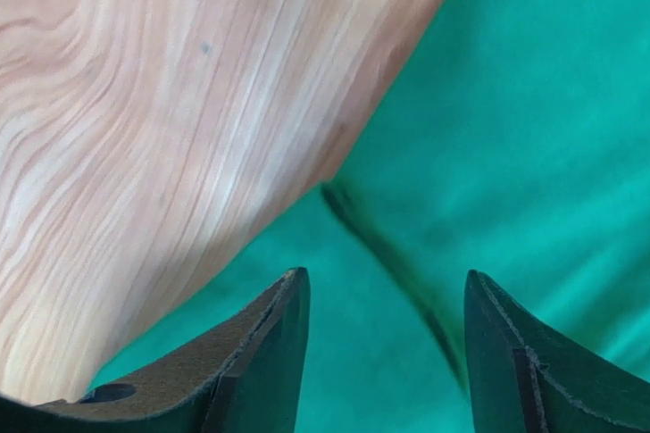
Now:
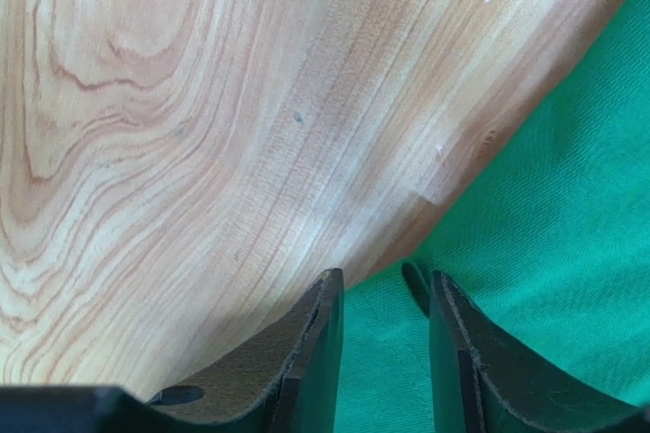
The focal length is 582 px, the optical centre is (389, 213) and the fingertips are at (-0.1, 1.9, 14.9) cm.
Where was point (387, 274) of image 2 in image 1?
[307, 197]
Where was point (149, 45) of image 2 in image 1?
out of view
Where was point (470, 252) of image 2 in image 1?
[386, 170]
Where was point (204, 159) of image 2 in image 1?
[117, 99]
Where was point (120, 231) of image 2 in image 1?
[42, 184]
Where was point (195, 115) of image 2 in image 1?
[102, 53]
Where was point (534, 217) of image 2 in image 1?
[441, 127]
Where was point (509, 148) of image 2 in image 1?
[412, 60]
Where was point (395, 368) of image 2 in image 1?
[325, 294]
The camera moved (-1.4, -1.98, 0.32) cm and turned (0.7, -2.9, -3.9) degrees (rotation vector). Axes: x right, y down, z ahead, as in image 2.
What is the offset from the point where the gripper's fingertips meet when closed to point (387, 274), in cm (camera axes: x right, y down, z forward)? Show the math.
In image 1: (307, 197)
Lens distortion: small
Without the rotation = (307, 197) rotated by (-0.7, 2.9, 3.9) degrees = (338, 200)
Shift in y = 200 - 274 = -74 px
Pixels from centre = 200 - 213 = -13 px
Depth = (focal length * move down - pixels from centre * move ahead) / shift = (582 * (-1.98) - (-13) * 0.32) / (-74) = (-1152.36 - (-4.16)) / (-74) = -1148.2 / (-74) = 15.5 cm
Right of the camera = (x - centre x) * depth / focal length = (387 - 389) * 15.5 / 582 = -0.1 cm
Down from the camera = (y - centre y) * depth / focal length = (274 - 213) * 15.5 / 582 = 1.6 cm
From the fingertips = (right, down, depth) - fingertips = (-0.1, 1.6, 15.5) - (-0.1, 1.9, 14.9) = (0.0, -0.3, 0.6) cm
Would closing now pinch that exact spot? maybe
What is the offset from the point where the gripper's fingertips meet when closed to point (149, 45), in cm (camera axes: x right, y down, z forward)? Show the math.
In image 1: out of view, so can't triangulate
Estimated depth ≈ 14.7 cm
Right of the camera = (x - centre x) * depth / focal length = (149 - 389) * 14.7 / 582 = -6.1 cm
Down from the camera = (y - centre y) * depth / focal length = (45 - 213) * 14.7 / 582 = -4.2 cm
From the fingertips = (right, down, depth) - fingertips = (-6.1, -4.2, 14.7) - (-0.1, 1.9, 14.9) = (-6.0, -6.1, -0.2) cm
Would closing now pinch that exact spot? no
